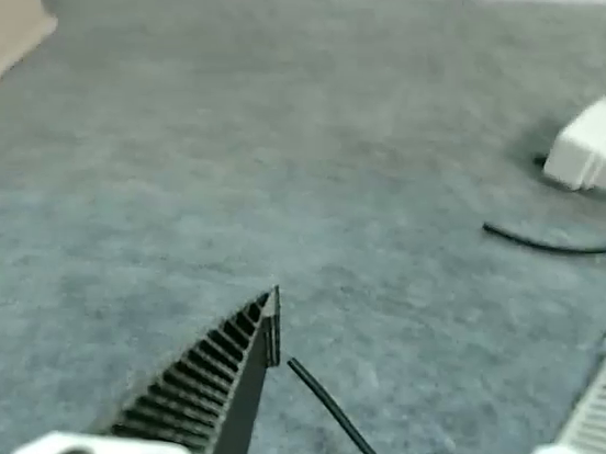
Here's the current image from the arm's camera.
Prompt: What distance separates the spot at 475,113 from the camera? Use a full sentence.
Response: The image puts the spot at 475,113 at a depth of 31.4 centimeters.

Prompt: How far does the camera sit from the spot at 100,56? Use a full sentence.
Response: The distance between the lens and the spot at 100,56 is 39.9 centimeters.

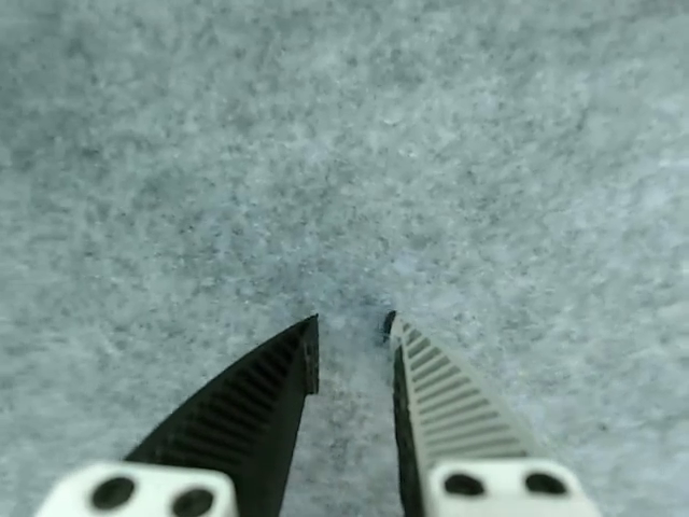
Prompt: What distance separates the spot at 483,442 from the camera? Use a full sentence.
Response: The image puts the spot at 483,442 at a depth of 8.4 centimeters.

Prompt: How far does the camera sit from the spot at 483,452? Use a full sentence.
Response: The distance between the lens and the spot at 483,452 is 8.2 centimeters.

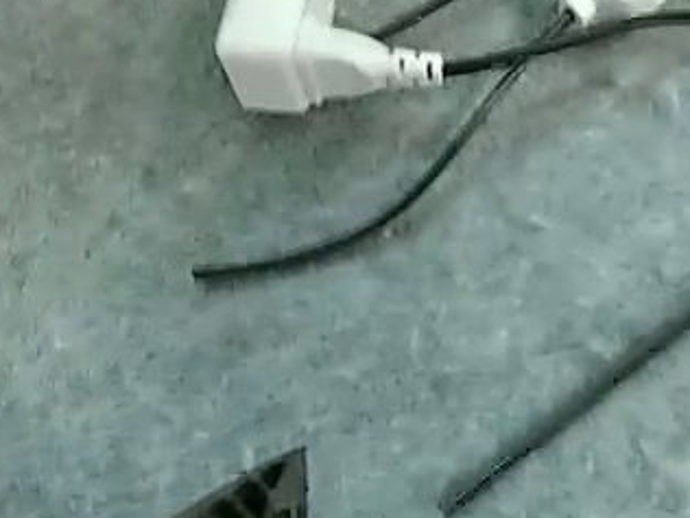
Prompt: What distance separates the spot at 254,259 from the camera? Use a full sentence.
Response: The image puts the spot at 254,259 at a depth of 27.5 centimeters.

Prompt: How far does the camera sit from the spot at 123,169? Use a full sentence.
Response: The distance between the lens and the spot at 123,169 is 29.2 centimeters.

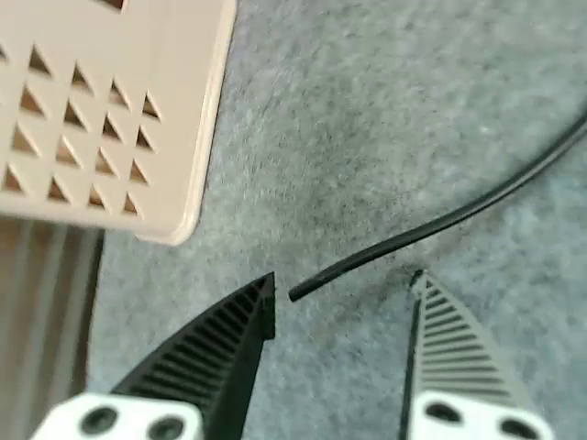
Prompt: What distance separates the spot at 444,317 from the camera? Use a full sentence.
Response: The image puts the spot at 444,317 at a depth of 10.4 centimeters.

Prompt: How far does the camera sit from the spot at 193,357? Use a full sentence.
Response: The distance between the lens and the spot at 193,357 is 9.2 centimeters.

